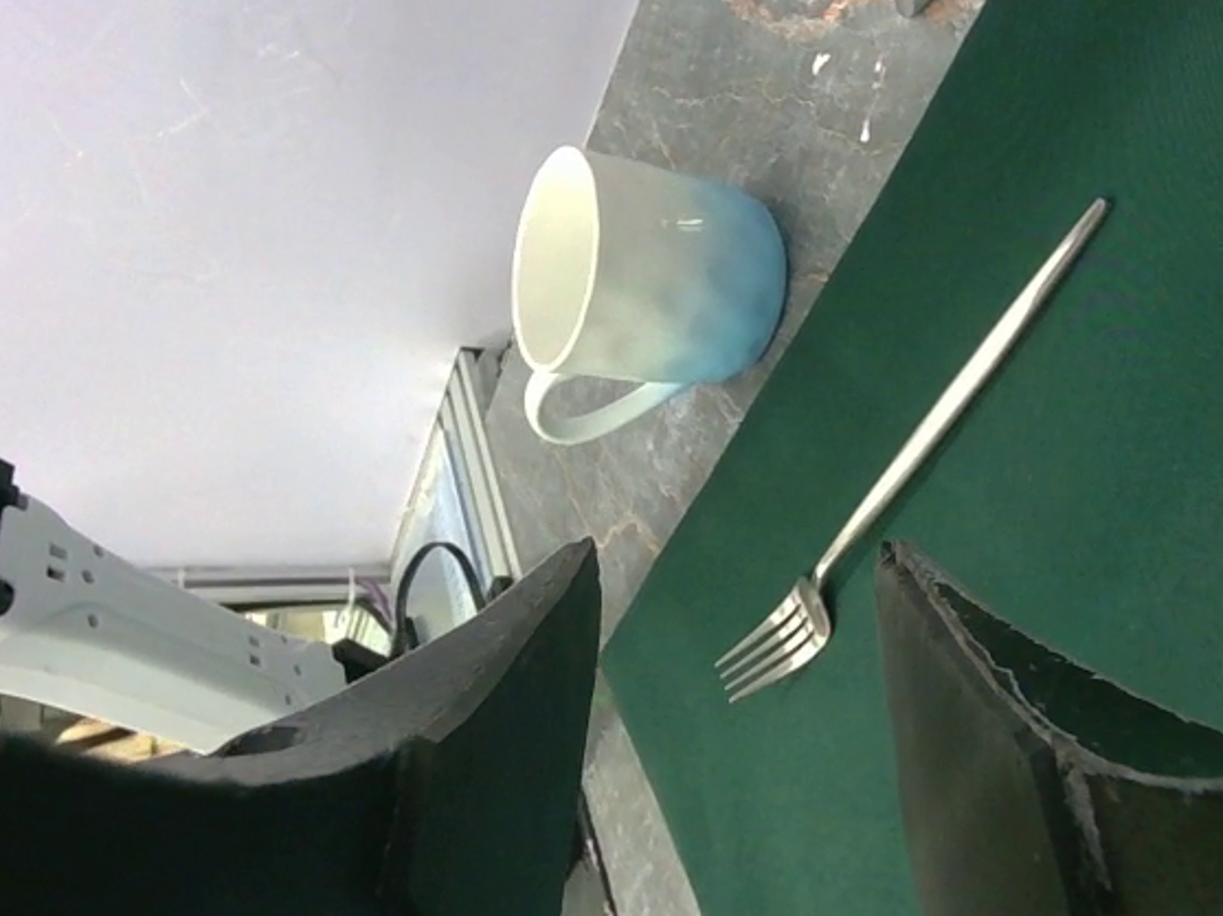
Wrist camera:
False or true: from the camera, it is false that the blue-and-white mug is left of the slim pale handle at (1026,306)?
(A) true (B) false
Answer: B
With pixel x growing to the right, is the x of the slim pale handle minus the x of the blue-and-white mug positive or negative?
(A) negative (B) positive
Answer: B
